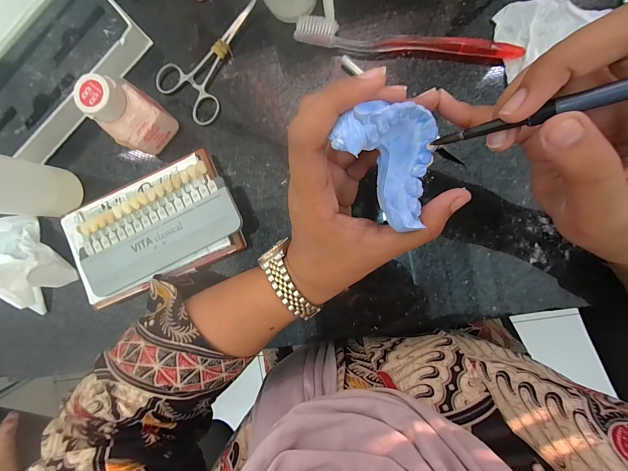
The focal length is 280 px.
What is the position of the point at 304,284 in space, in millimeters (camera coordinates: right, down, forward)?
(-7, 32, 190)

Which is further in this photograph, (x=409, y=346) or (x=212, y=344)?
(x=409, y=346)

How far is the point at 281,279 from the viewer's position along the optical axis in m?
0.196

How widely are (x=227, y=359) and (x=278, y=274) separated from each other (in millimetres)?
73

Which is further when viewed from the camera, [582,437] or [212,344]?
[212,344]

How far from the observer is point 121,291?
10.06 inches

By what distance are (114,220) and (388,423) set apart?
26.9 cm

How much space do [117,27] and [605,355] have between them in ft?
1.930

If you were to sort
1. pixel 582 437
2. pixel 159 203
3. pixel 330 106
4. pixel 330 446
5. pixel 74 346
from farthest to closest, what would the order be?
pixel 74 346 > pixel 159 203 > pixel 330 446 > pixel 582 437 > pixel 330 106

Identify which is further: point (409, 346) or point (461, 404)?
point (409, 346)

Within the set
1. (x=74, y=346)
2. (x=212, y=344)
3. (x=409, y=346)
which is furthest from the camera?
(x=74, y=346)

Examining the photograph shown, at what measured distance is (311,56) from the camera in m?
0.259

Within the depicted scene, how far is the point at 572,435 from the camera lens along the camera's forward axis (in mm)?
144

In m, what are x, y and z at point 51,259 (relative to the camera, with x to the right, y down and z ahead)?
(-0.244, 0.022, 0.265)

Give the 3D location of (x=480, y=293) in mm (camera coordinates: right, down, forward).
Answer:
(141, 49, 241)

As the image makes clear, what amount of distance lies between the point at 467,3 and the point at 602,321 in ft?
1.105

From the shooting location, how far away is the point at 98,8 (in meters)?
0.257

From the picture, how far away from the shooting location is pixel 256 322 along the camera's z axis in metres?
0.199

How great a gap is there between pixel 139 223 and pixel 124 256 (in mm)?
31

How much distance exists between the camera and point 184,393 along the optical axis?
0.687ft

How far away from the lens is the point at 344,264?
0.554ft

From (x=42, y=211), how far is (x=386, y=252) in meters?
0.298

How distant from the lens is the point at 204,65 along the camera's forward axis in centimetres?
26.8
